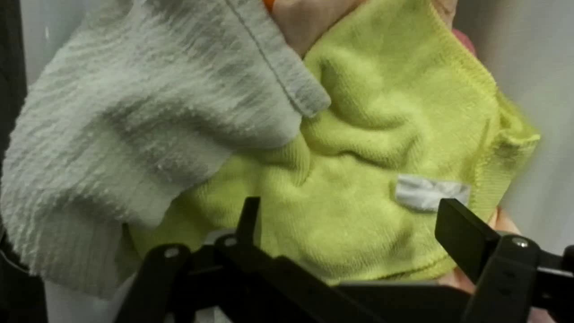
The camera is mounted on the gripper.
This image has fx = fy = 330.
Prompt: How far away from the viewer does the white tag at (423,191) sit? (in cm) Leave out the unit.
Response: 17.5

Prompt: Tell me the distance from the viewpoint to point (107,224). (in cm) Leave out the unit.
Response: 17.8

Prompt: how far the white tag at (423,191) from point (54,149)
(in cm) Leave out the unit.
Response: 18.1

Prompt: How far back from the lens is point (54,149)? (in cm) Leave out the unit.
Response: 14.9

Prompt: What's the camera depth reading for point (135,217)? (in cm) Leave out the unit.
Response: 16.3

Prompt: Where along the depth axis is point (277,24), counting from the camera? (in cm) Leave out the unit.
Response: 16.0

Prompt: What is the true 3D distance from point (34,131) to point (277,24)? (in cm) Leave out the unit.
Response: 12.4

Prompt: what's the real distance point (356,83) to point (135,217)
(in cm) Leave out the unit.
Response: 13.1

